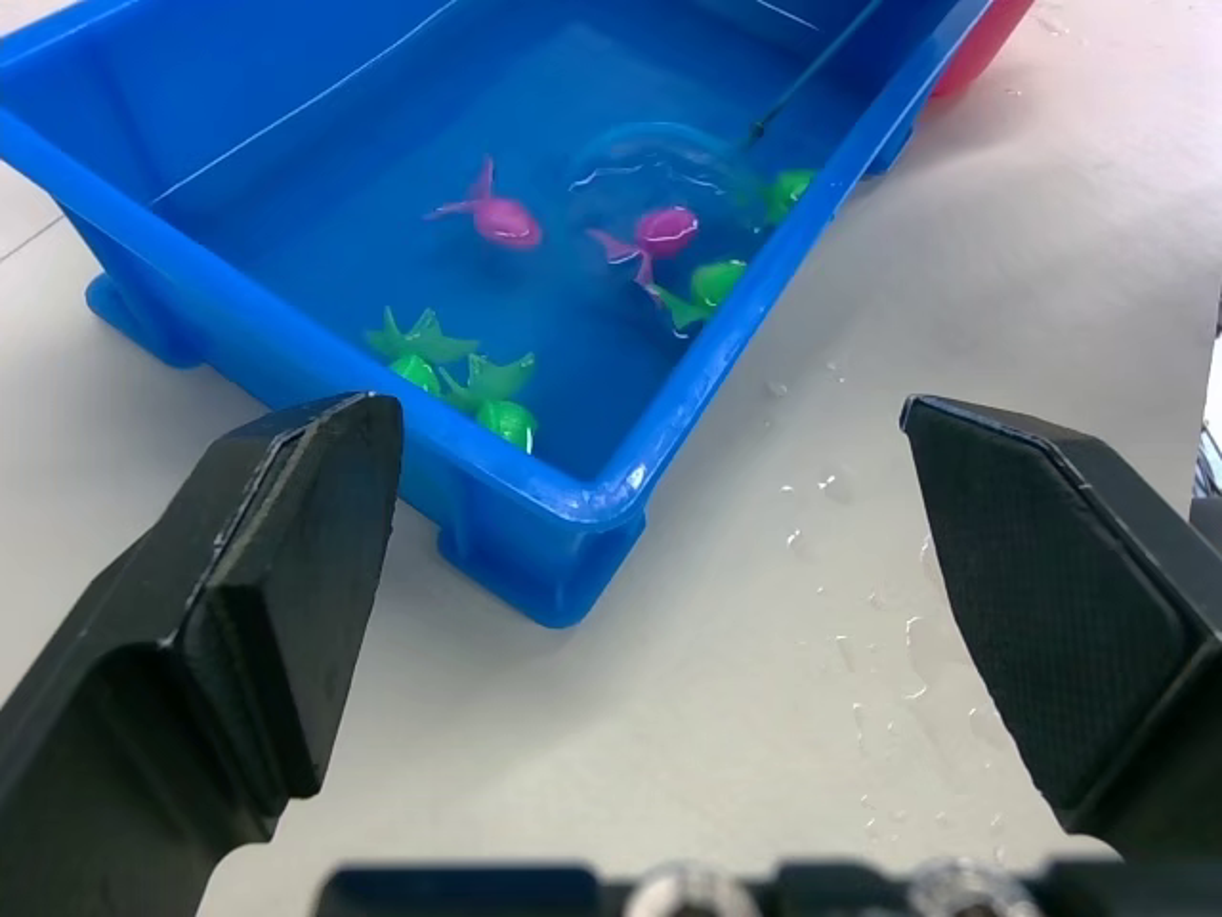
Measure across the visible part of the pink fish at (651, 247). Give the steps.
Physical size ≈ 3.2 cm
Edges: (608, 260), (694, 235)
Apparent size = √((694 - 608)² + (260 - 235)²) = 90 px
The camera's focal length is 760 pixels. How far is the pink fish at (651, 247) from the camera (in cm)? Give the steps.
Distance from the camera = focal length · physical size / apparent size = 760 · 3.2 / 90 = 27.0 cm
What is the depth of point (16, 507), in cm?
20.4
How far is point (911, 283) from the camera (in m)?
0.286
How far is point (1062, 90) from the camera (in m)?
0.369
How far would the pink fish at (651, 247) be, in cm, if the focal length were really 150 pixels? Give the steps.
Distance from the camera = focal length · physical size / apparent size = 150 · 3.2 / 90 = 5.3 cm
